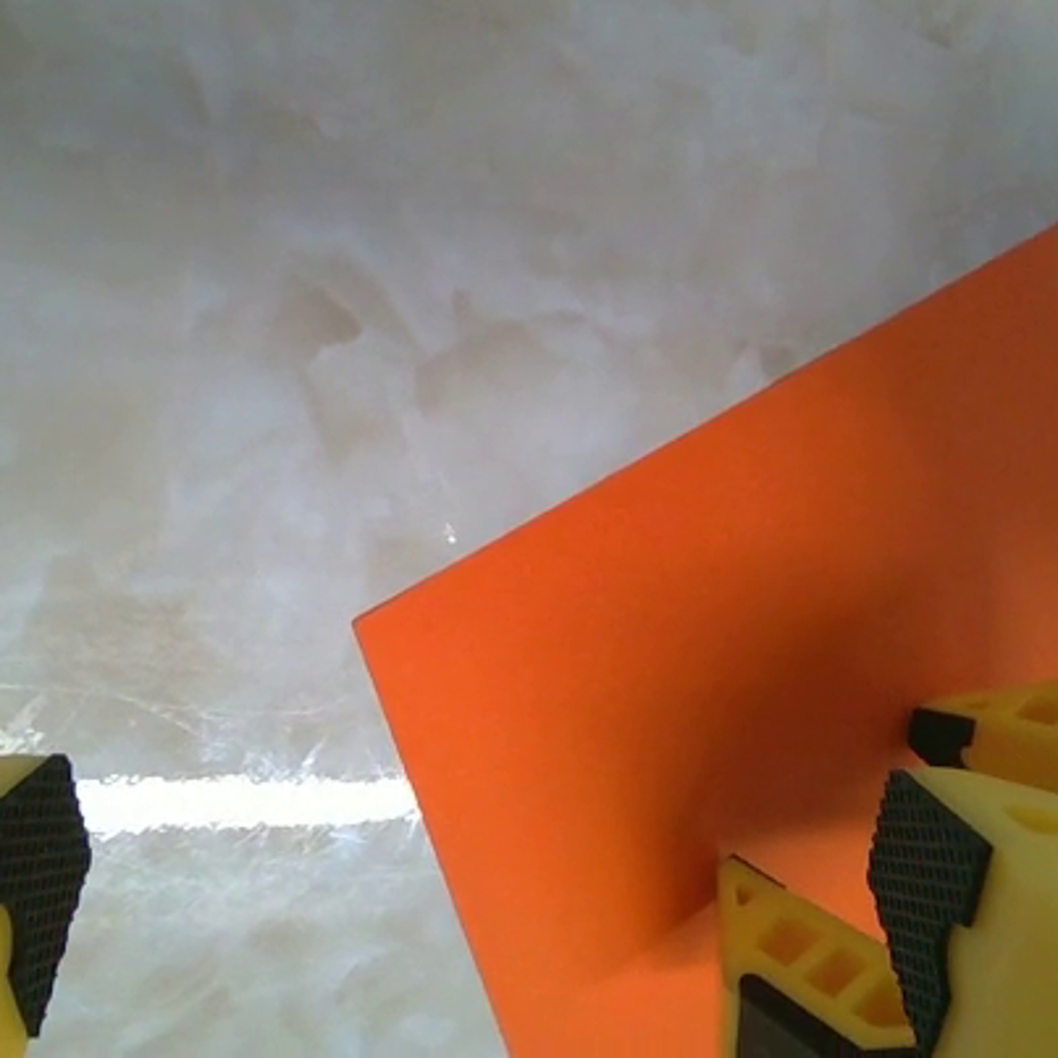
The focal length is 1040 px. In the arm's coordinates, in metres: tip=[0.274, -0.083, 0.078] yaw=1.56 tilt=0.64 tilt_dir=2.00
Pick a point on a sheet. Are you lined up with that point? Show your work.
Sheet: pixel (778, 665)
Spot straight below the gripper: (218, 597)
Error right in the picture ≈ 0.119 m
Error up in the picture ≈ -0.039 m
Picture right, in the arm's axes = (cos(yaw), sin(yaw)) = (cos(1.56), sin(1.56)) = (0.011, 1.000)
Picture up, in the arm's axes = (-sin(yaw), cos(yaw)) = (-1.000, 0.011)
Move = error right * picture right + error up * picture up = 0.119 * (0.011, 1.000) + (-0.039) * (-1.000, 0.011) = (0.040, 0.119) m
Target = tip + move = (0.274, -0.083) + (0.040, 0.119) = (0.314, 0.036) m
Length of the move = sqrt(0.040^2 + 0.119^2) = 0.126 m
Lined up (within 0.02 m)? 0.126 >= 0.02, so no
